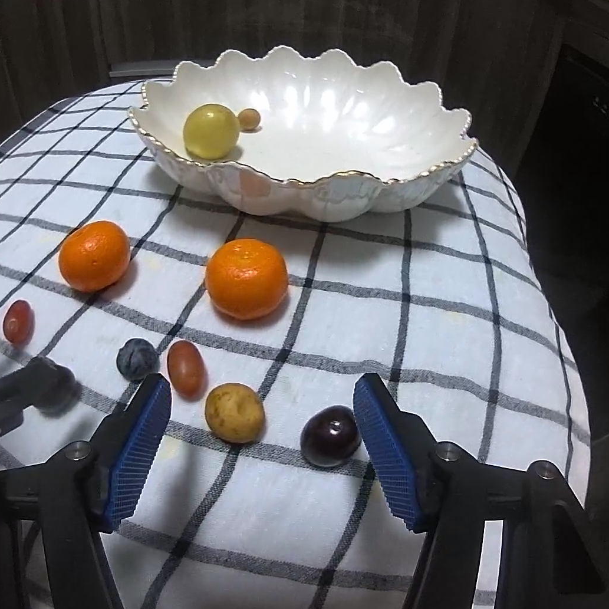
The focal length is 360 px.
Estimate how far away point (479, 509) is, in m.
0.053
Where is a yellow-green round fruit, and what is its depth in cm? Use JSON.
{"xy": [213, 129], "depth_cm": 27.2}
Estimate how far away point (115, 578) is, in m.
0.105
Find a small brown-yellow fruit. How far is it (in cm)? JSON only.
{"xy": [235, 416], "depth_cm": 14.3}
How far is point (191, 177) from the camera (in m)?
0.219
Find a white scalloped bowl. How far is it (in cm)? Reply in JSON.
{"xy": [350, 140], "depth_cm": 33.9}
